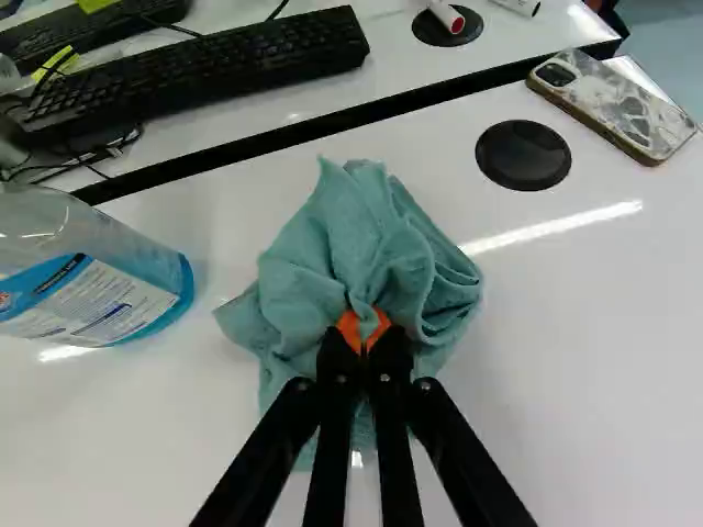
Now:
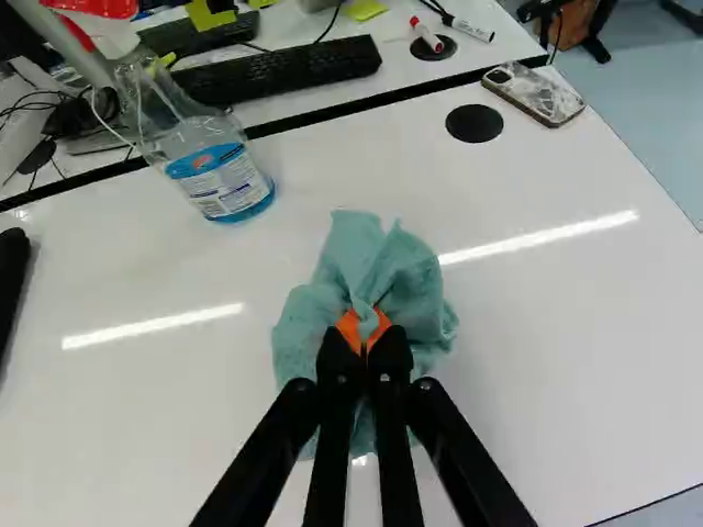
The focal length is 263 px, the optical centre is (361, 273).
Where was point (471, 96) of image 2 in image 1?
[513, 104]
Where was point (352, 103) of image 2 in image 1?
[326, 118]
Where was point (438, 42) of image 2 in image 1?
[457, 16]
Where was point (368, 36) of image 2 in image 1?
[348, 9]
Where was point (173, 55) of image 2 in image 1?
[70, 49]
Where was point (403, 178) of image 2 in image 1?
hidden
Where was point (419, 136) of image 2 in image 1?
[432, 179]
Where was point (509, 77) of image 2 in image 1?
[572, 76]
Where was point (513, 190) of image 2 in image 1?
[602, 288]
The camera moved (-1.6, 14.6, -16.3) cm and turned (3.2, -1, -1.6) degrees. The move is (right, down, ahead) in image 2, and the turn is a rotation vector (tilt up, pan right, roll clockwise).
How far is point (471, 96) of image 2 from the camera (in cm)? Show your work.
In image 1: (513, 104)
Lens distortion: small
Without the rotation = (513, 104) rotated by (-3.2, 1, 1.6) degrees = (518, 127)
Shift in x = 518 − 471 = 47 px
Pixels from centre = 518 − 361 = 157 px
Depth = (focal length × move right − pixels from centre × move ahead) / shift = (263 × (-1.6) − 157 × (-16.3)) / 47 = (-420.8 − (-2559.1)) / 47 = 2138.3 / 47 = 45.5 cm
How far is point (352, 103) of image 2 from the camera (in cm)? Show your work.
In image 1: (326, 118)
Lens distortion: small
Without the rotation = (326, 118) rotated by (-3.2, 1, 1.6) degrees = (336, 137)
Shift in y = 137 − 103 = 34 px
Pixels from centre = 137 − 273 = -136 px
Depth = (focal length × move down − pixels from centre × move ahead) / shift = (263 × 14.6 − (-136) × (-16.3)) / 34 = (3839.8 − 2216.8) / 34 = 1623 / 34 = 47.7 cm
